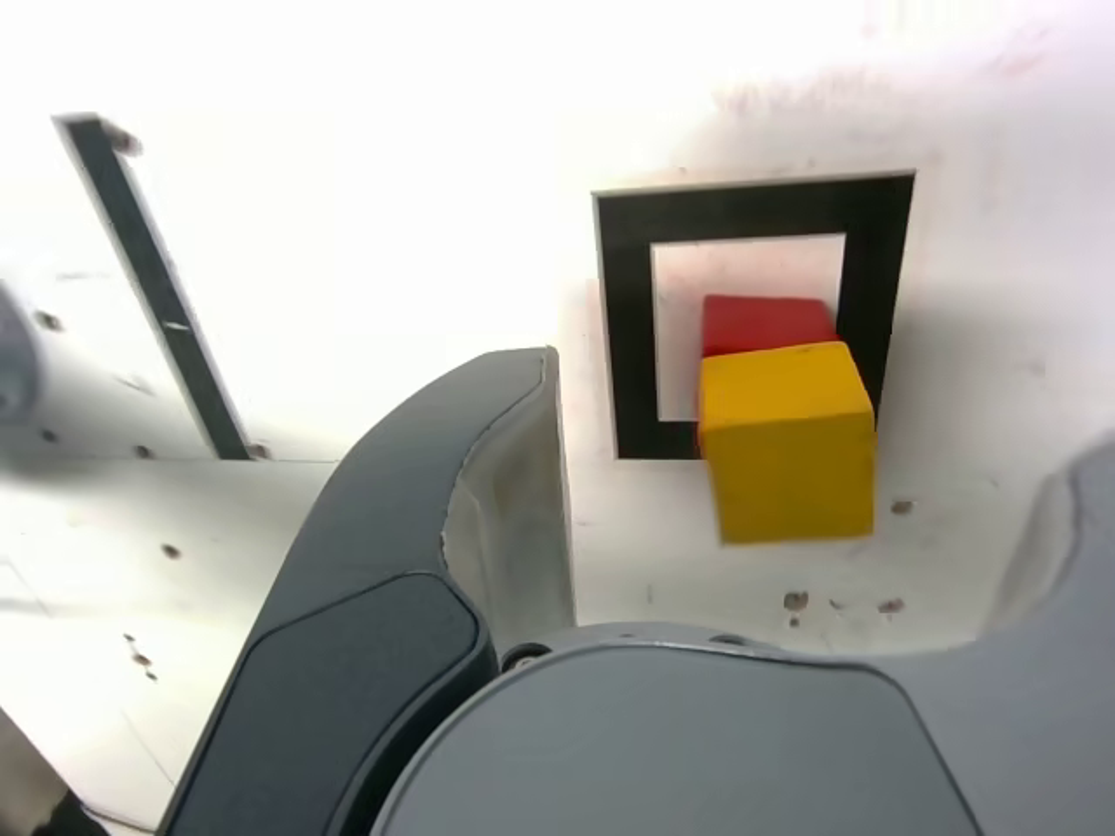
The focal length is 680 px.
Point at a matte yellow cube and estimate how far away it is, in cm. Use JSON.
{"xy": [788, 418], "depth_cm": 17.2}
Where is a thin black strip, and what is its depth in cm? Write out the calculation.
Pixel: (114, 195)
Edges: (77, 116), (239, 459)
Size in pixels = sqrt((239 - 77)^2 + (459 - 116)^2) = 379 px
Actual size: about 14.9 cm
Depth = focal length * actual size / size in pixels = 680 * 14.9 / 379 = 26.7 cm
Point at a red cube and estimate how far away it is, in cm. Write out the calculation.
Pixel: (737, 323)
Edges: (702, 327), (827, 311)
Size in pixels = sqrt((827 - 702)^2 + (327 - 311)^2) = 126 px
Actual size: about 4.2 cm
Depth = focal length * actual size / size in pixels = 680 * 4.2 / 126 = 22.7 cm
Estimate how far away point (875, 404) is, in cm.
24.5
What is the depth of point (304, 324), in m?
0.270
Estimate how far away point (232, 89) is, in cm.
22.5
